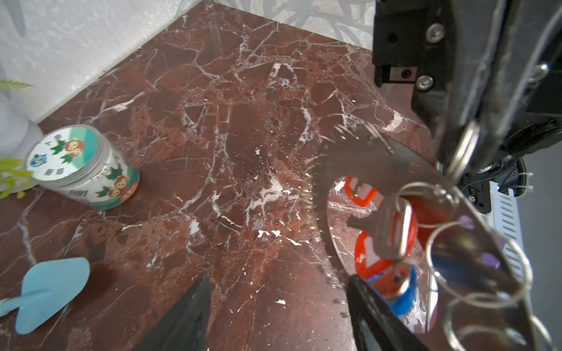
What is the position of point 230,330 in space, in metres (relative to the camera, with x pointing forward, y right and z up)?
(0.242, -0.061, -0.179)

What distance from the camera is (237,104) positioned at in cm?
41.4

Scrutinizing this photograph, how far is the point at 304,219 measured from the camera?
30.9cm

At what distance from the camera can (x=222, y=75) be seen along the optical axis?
452mm

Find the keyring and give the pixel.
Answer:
(364, 158)

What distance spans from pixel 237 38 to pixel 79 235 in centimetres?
51.6

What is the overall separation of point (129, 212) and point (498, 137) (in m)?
0.393

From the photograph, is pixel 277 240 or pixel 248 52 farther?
pixel 248 52

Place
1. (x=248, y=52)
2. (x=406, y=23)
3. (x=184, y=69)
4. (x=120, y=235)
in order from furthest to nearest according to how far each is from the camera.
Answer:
(x=248, y=52) → (x=184, y=69) → (x=120, y=235) → (x=406, y=23)

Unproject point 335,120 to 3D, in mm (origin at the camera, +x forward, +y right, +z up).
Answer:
(405, 115, 103)

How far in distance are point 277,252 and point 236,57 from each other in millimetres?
438

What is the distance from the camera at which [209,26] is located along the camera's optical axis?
0.543 metres

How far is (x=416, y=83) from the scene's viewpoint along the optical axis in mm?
109

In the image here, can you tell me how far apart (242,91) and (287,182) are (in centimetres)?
22.8

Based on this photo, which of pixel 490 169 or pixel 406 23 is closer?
pixel 406 23

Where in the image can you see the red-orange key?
[413,235]

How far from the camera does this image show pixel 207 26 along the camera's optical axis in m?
0.542

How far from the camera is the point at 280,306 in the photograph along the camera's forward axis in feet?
0.837

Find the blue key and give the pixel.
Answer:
(404,305)

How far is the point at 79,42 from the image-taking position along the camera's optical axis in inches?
16.42
